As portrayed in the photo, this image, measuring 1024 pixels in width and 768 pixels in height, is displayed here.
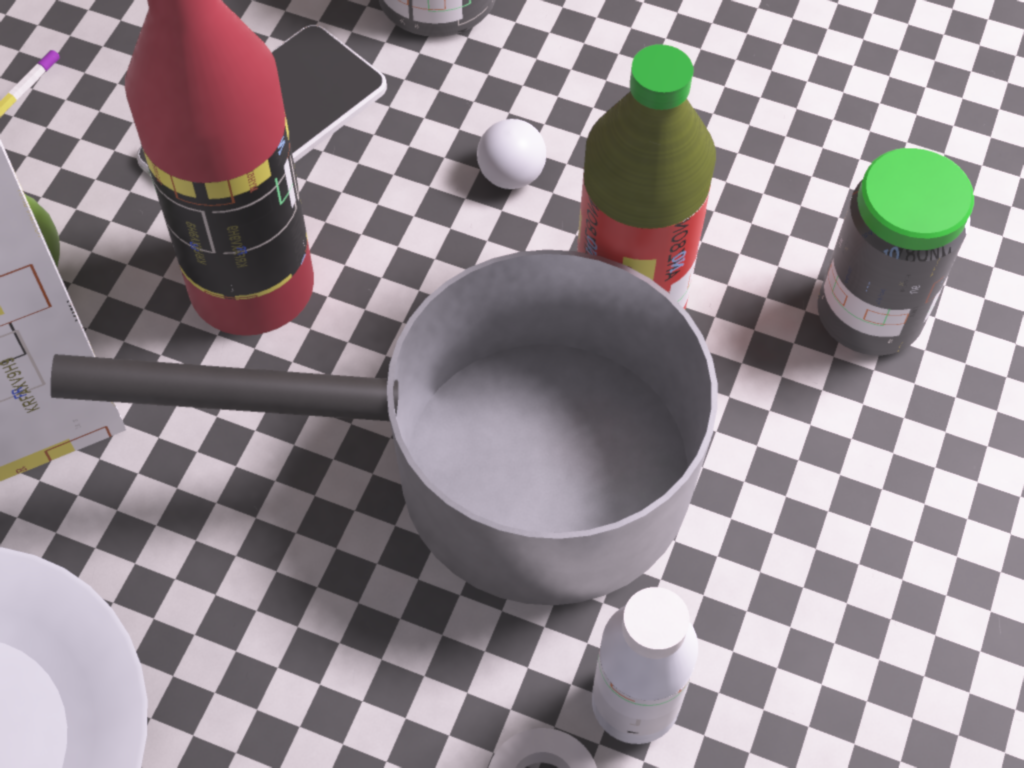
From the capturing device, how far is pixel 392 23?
1.045 meters

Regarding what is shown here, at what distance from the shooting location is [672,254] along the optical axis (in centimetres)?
83.7

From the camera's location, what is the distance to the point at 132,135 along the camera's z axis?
39.23 inches

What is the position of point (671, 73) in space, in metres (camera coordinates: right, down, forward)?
(0.077, -0.149, 0.750)

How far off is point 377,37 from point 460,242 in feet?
0.574

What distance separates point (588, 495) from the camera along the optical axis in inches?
34.27

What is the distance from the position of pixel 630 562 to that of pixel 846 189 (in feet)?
1.014

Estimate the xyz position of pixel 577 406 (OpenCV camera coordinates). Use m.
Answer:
(0.038, 0.013, 0.898)

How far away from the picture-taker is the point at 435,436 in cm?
88.8

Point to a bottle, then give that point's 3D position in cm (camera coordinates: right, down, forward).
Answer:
(644, 666), at (6.1, 13.1, 72.3)

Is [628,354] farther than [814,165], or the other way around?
[814,165]

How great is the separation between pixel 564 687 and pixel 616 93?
40.3cm

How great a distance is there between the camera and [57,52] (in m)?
1.030

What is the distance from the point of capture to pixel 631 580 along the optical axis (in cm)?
84.7

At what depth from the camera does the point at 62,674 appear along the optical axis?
0.814 m

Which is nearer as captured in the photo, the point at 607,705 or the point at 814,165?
the point at 607,705

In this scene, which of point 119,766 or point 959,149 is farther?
point 959,149

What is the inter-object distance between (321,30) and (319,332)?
229 millimetres
